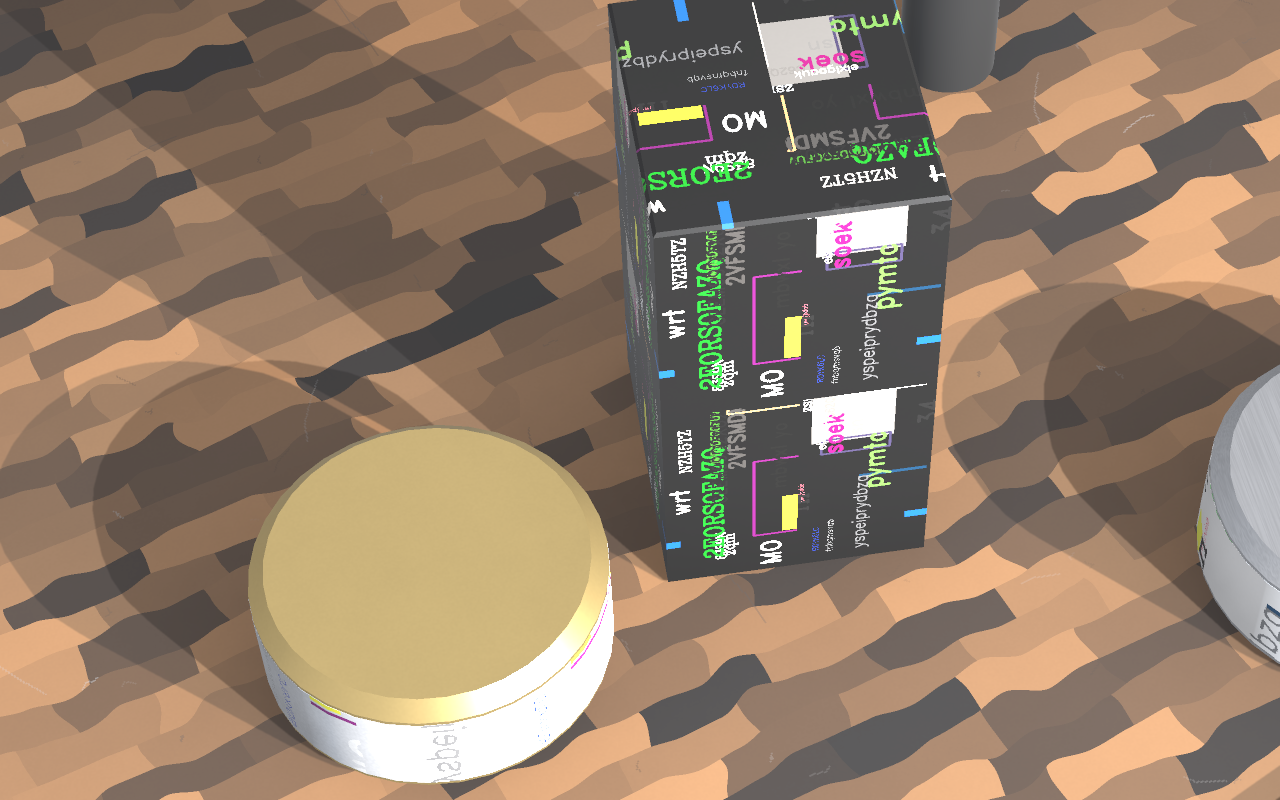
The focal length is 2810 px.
* **distance camera to the can located at (433, 603) (m):** 0.650
* **camera-to-box located at (779, 276) distance (m):** 0.608
* **the spot at (281, 666) vs the spot at (910, 39) closest:** spot at (281, 666)
* **distance between the box located at (779, 276) and the can located at (433, 603) (m):** 0.115
* **nearest pick (the spot at (274, 596), the spot at (608, 145)):** spot at (274, 596)
* **the spot at (829, 59) depth (m):** 0.622
